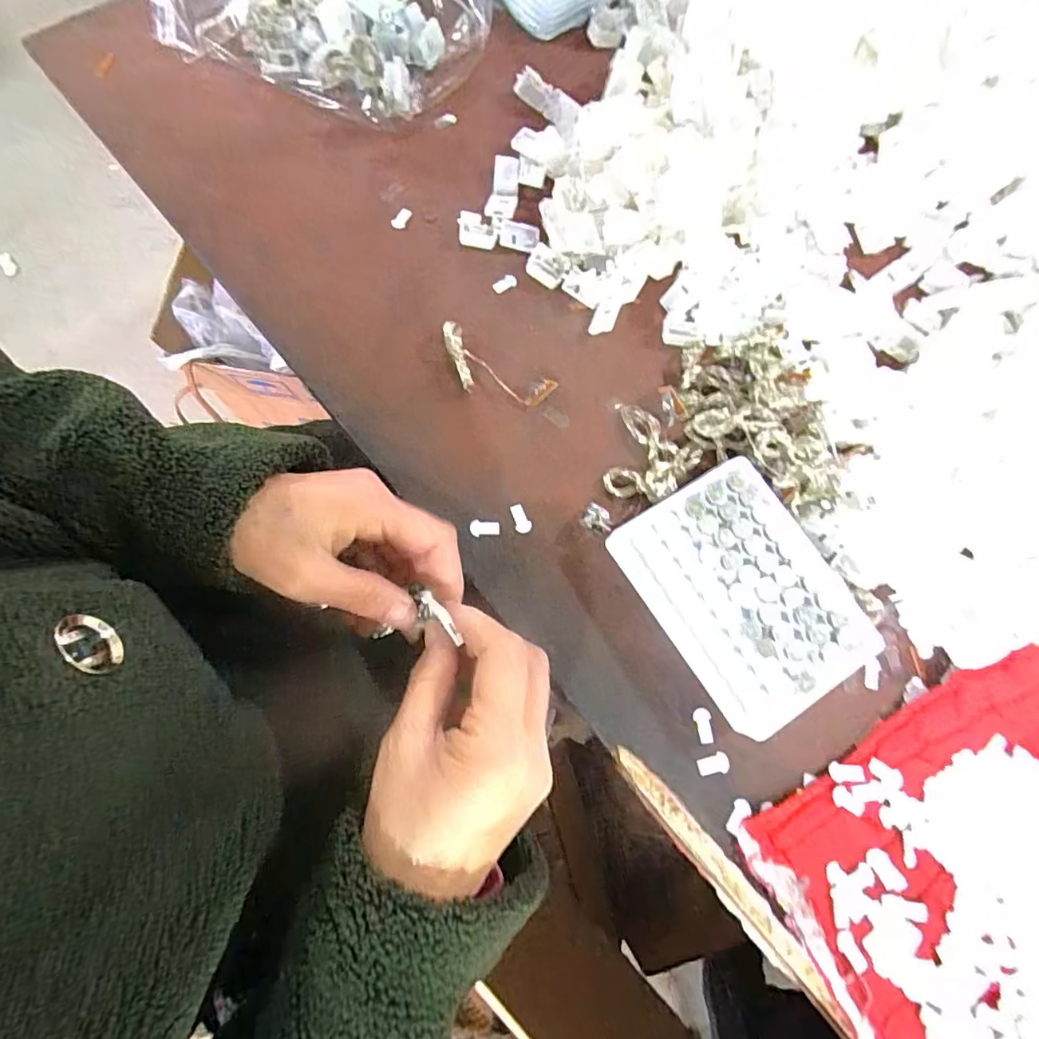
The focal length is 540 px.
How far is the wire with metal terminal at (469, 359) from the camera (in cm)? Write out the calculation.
Endpoints: (442, 325), (555, 392)
True size ≈ 8.4 cm
Size in the image = √((555 - 442)² + (392 - 325)²) = 131 px
Distance = focal length · true size / size in the image = 540 · 8.4 / 131 = 34.6 cm
